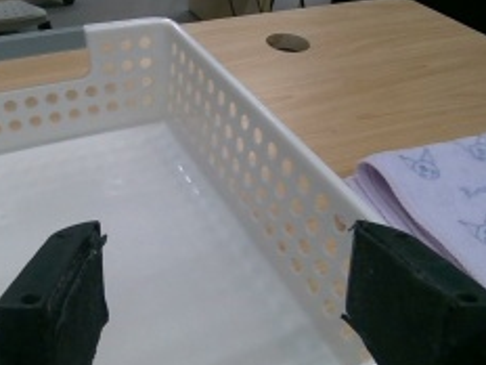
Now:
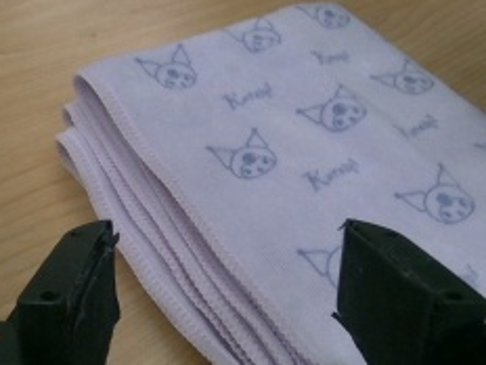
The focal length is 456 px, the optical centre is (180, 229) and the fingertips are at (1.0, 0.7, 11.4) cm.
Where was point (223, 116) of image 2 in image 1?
[463, 201]
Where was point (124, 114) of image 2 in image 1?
[403, 192]
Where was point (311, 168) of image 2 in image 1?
out of view
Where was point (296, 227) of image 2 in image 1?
out of view
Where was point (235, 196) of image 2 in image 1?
out of view
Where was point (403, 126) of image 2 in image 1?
out of view
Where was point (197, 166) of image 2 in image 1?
[456, 232]
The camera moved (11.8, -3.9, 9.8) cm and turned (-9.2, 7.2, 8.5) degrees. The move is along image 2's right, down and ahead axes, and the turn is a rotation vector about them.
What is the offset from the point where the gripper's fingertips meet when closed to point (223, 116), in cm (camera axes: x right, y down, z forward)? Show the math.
In image 1: (463, 201)
Lens distortion: small
With the camera's turn undone = (463, 201) rotated by (9.2, -7.2, -8.5) degrees = (384, 94)
Disparity in x = 384 - 223 = 161 px
Pixels from centre = 384 - 180 = 204 px
Depth = (focal length · move right - pixels from centre · move ahead) / disparity = (456 · 11.8 - 204 · 9.8) / 161 = (5380.8 - 1999.2) / 161 = 3381.6 / 161 = 21.0 cm
Right of the camera = (x - centre x) · depth / focal length = (223 - 180) · 21.0 / 456 = 2.0 cm
Down from the camera = (y - centre y) · depth / focal length = (116 - 229) · 21.0 / 456 = -5.2 cm
Offset = (right, down, depth) - fingertips = (2.0, -5.2, 21.0) - (1.0, 0.7, 11.4) = (1.0, -5.9, 9.6) cm
Between the fingers? no
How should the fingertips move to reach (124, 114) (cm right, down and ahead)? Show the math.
In image 1: (403, 192)
Lens distortion: small
With the camera's turn undone = (403, 192) rotated by (9.2, -7.2, -8.5) degrees = (329, 93)
Disparity in x = 329 - 124 = 205 px
Pixels from centre = 329 - 180 = 149 px
Depth = (focal length · move right - pixels from centre · move ahead) / disparity = (456 · 11.8 - 149 · 9.8) / 205 = (5380.8 - 1460.2) / 205 = 3920.6 / 205 = 19.1 cm
Right of the camera = (x - centre x) · depth / focal length = (124 - 180) · 19.1 / 456 = -2.3 cm
Down from the camera = (y - centre y) · depth / focal length = (114 - 229) · 19.1 / 456 = -4.8 cm
Offset = (right, down, depth) - fingertips = (-2.3, -4.8, 19.1) - (1.0, 0.7, 11.4) = (-3.3, -5.5, 7.7) cm
Between the fingers? no
